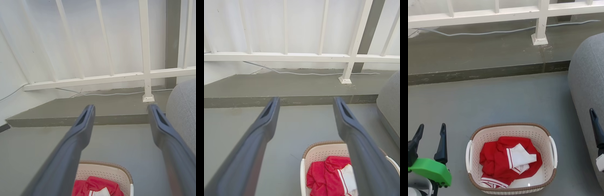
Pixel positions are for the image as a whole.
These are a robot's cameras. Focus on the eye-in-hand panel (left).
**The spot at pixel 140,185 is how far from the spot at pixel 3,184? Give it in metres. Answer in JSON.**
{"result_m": 0.637}

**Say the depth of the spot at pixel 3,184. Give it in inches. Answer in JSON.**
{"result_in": 26.4}

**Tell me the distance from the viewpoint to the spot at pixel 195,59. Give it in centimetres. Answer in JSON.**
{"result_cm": 80.7}

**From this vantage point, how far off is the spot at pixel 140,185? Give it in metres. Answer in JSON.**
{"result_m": 0.494}

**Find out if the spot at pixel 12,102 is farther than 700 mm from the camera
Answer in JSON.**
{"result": true}

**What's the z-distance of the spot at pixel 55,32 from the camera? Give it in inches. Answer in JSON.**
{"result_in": 38.4}

